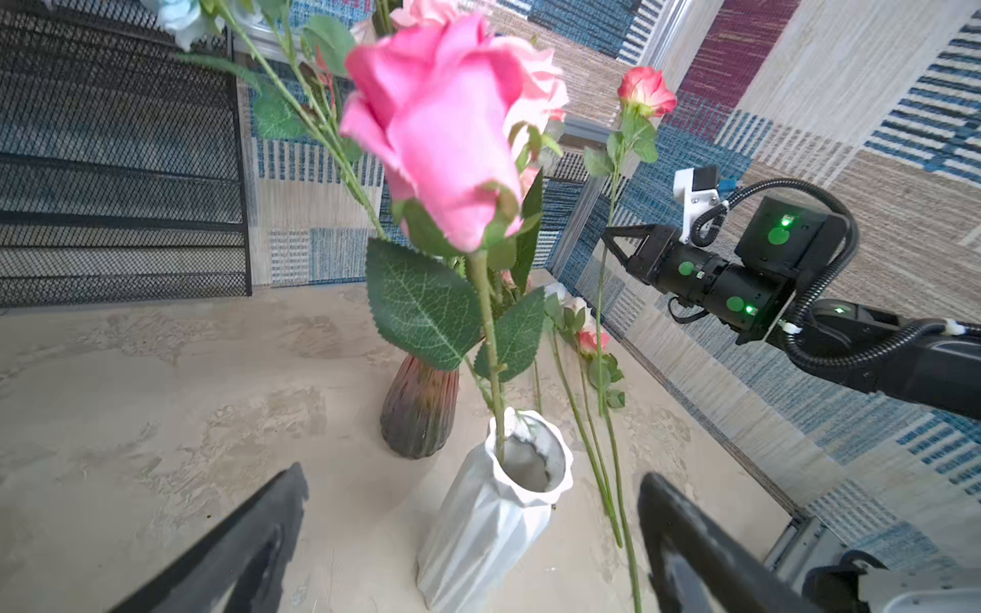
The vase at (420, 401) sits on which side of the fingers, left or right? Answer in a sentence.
The answer is left.
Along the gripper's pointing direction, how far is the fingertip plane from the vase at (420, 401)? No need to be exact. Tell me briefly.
The vase at (420, 401): 27 centimeters.
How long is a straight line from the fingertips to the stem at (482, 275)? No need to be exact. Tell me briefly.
Looks like 7 centimeters.
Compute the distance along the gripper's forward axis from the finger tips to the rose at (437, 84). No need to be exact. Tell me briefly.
About 4 centimeters along the axis.
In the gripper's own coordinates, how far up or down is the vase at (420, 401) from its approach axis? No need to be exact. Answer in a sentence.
The up/down move of the end effector in its own frame that lines it up with the vase at (420, 401) is 21 centimeters down.
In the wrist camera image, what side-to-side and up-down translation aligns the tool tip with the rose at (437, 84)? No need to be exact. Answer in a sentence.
The move is 1 centimeter to the left and 9 centimeters up.
